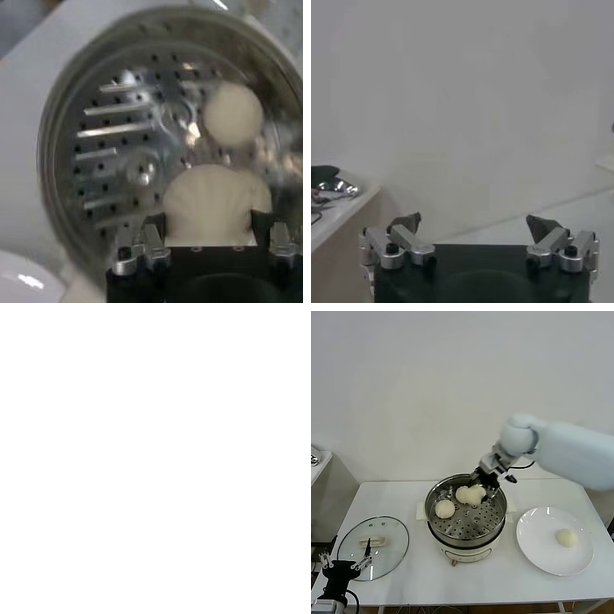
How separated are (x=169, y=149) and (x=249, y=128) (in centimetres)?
9.6

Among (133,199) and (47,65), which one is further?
(47,65)

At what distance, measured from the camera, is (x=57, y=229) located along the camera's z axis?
24.9cm

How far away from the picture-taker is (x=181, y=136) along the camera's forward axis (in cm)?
35.1

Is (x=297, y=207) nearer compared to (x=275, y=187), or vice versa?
(x=297, y=207)

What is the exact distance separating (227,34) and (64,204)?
246 millimetres

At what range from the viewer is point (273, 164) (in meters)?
0.37

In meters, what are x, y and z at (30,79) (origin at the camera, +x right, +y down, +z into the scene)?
(-0.177, -0.107, 0.465)

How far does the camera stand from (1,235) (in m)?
0.44

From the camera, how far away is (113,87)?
334mm

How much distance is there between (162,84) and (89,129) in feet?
0.32

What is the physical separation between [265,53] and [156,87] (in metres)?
0.13

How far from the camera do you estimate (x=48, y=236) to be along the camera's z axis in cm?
45.2

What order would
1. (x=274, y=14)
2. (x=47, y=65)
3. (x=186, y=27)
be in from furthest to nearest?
(x=274, y=14)
(x=47, y=65)
(x=186, y=27)

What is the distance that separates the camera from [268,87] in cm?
34.8

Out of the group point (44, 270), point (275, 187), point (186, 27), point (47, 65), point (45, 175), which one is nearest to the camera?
point (45, 175)

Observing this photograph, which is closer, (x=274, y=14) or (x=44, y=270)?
(x=44, y=270)

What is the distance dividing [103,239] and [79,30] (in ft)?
1.10

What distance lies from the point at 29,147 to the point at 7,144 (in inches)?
1.12

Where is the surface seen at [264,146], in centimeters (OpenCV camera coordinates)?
(15.2, -0.7, 37.5)

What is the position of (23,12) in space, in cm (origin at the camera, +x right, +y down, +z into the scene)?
(-38.7, -42.5, 96.1)

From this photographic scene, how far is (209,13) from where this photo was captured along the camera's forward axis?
29.1 cm

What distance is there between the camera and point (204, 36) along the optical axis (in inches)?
13.03
